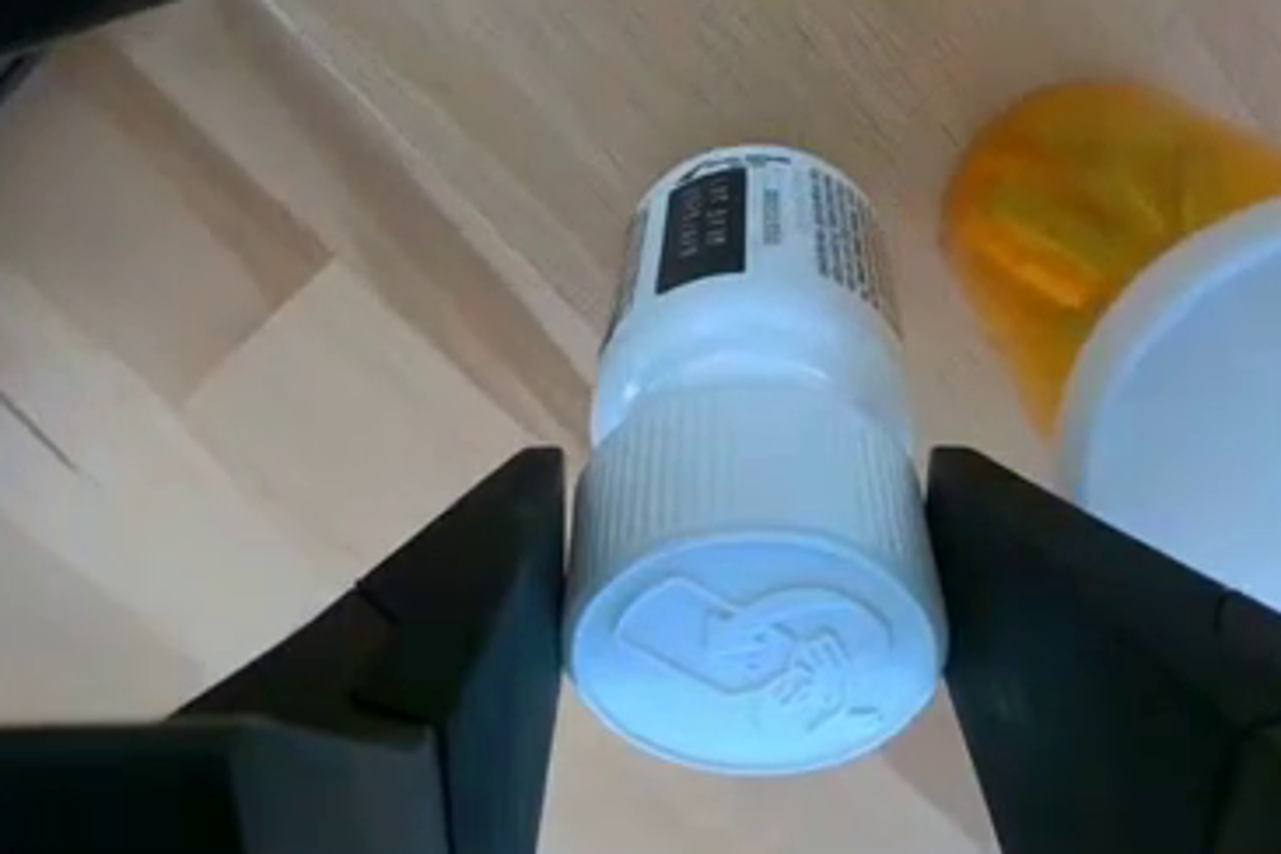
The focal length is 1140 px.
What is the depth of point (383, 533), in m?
0.237
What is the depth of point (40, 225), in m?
0.209
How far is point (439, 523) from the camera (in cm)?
8.6
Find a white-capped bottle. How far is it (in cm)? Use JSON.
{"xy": [750, 512], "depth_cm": 9.2}
